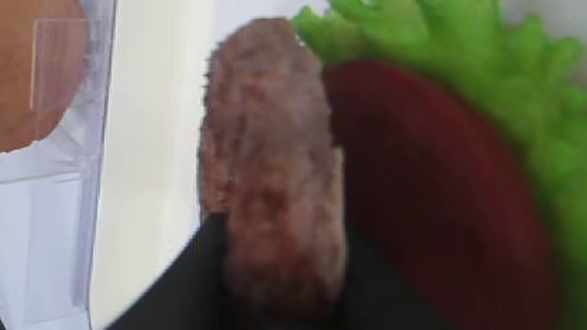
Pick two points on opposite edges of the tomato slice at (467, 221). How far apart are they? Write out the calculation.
Real size ≈ 6.3 cm
Edge pixels: (327, 74), (556, 315)
Size in the image = √((556 − 327)² + (315 − 74)²) = 332 px
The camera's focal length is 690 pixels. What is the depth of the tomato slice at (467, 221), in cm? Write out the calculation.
Distance from the camera = focal length × real size ÷ size in the image = 690 × 6.3 ÷ 332 = 13.1 cm
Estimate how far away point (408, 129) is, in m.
0.130
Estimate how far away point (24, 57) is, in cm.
27.2
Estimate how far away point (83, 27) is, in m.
0.282
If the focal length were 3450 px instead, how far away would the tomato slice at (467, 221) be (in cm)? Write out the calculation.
Distance from the camera = focal length × real size ÷ size in the image = 3450 × 6.3 ÷ 332 = 65.5 cm
